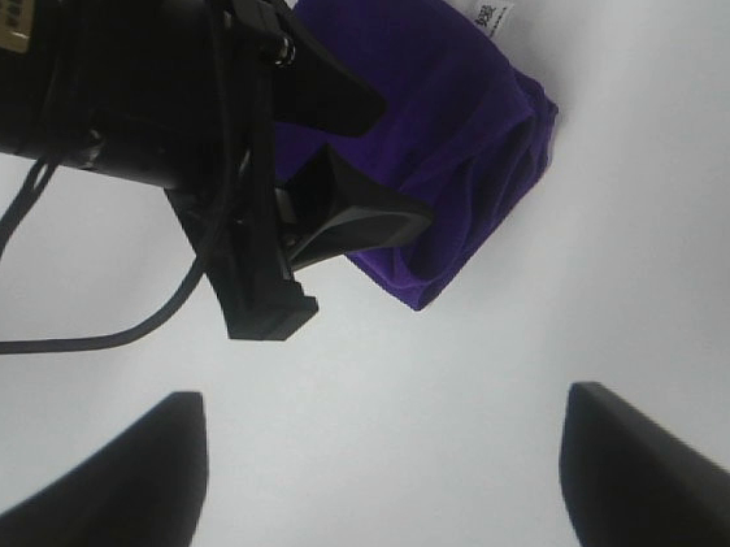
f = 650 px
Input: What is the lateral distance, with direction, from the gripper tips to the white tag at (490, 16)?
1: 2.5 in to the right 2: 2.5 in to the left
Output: 1
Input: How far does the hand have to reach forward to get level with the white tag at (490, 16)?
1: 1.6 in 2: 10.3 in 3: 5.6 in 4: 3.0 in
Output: 2
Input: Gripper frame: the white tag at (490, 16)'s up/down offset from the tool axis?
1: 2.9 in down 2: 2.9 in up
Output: 2
